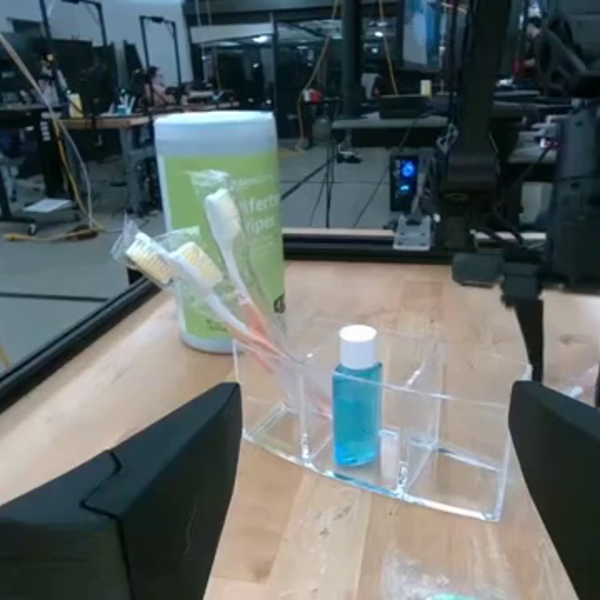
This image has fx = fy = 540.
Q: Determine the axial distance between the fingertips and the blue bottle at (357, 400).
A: 0.209 m or so.
